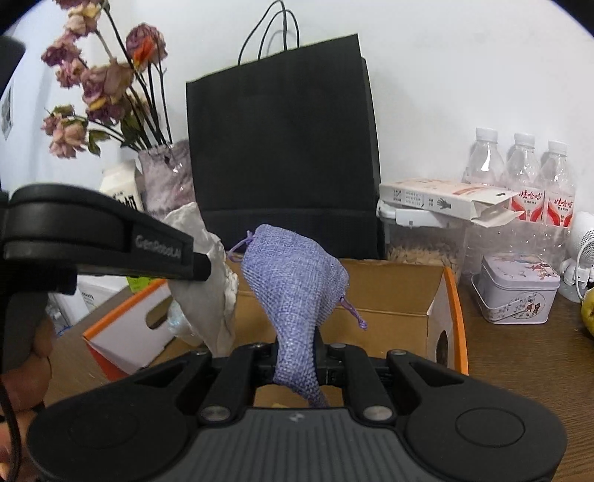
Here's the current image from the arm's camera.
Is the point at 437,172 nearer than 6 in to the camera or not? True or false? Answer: false
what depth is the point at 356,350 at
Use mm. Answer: About 97 mm from the camera.
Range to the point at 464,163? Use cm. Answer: 32.4 cm, roughly.
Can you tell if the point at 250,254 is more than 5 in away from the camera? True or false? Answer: true
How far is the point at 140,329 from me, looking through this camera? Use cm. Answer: Looks like 27.6 cm.
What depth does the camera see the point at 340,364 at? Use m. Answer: Maybe 0.094 m.
